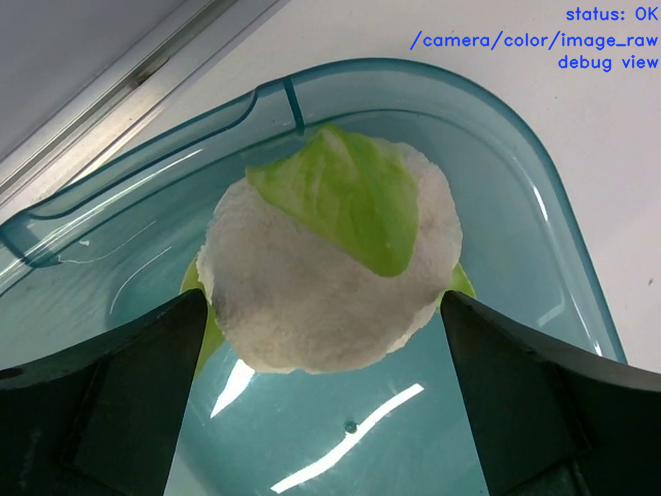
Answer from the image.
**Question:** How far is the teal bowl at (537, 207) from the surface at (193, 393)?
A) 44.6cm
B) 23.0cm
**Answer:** B

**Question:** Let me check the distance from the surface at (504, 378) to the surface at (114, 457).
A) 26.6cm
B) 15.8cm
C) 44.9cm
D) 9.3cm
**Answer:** D

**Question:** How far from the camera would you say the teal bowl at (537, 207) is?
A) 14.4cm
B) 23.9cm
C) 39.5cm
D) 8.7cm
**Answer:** B

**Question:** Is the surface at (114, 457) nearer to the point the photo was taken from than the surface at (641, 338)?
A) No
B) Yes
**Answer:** B

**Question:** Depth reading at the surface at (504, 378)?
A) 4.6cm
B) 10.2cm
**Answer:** B

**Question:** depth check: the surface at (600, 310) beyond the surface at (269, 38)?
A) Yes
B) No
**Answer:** A

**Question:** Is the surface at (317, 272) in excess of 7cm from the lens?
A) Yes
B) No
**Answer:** A

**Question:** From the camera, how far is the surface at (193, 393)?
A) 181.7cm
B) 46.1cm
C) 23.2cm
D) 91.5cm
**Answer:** C

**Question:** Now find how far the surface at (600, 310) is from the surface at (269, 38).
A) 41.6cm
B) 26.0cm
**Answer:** B

